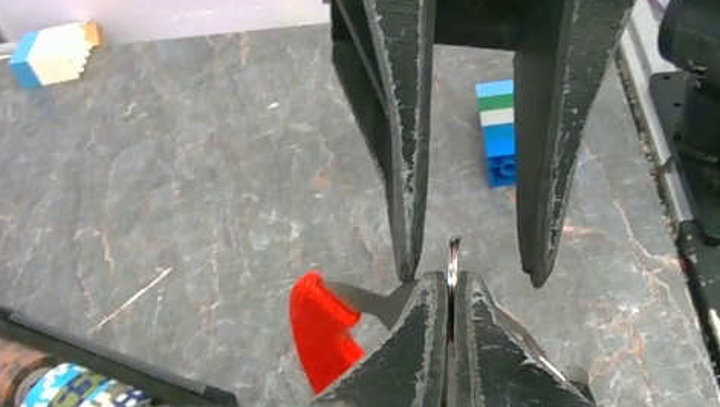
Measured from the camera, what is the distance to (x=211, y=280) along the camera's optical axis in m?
0.50

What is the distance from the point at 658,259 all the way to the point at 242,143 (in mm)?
370

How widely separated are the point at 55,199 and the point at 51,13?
1.084 ft

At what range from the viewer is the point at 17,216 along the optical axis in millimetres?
600

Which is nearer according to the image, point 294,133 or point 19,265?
point 19,265

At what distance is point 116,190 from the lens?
0.60m

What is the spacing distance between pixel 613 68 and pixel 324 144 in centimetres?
27.5

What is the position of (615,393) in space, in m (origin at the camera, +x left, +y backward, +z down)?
(-0.149, -0.368, 0.112)

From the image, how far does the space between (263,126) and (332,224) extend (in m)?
0.15

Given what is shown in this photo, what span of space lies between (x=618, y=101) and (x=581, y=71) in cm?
45.2

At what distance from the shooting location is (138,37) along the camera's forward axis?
33.21 inches

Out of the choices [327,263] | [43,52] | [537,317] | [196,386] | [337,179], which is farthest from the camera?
[43,52]

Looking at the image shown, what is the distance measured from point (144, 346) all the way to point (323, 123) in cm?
24.8

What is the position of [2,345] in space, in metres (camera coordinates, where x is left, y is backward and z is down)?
(0.200, -0.408, 0.080)

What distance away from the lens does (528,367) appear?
90 millimetres

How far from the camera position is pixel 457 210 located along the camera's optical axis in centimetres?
50.1

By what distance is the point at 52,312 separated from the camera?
511 mm

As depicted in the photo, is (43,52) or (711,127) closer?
(711,127)

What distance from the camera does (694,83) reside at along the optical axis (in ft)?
1.46

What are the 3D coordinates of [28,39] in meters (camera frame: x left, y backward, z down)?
(0.354, -0.773, -0.178)

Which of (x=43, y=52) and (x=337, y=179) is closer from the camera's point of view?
(x=337, y=179)

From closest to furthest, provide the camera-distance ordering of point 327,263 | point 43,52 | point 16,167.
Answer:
1. point 327,263
2. point 16,167
3. point 43,52

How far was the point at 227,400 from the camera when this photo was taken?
0.36 m
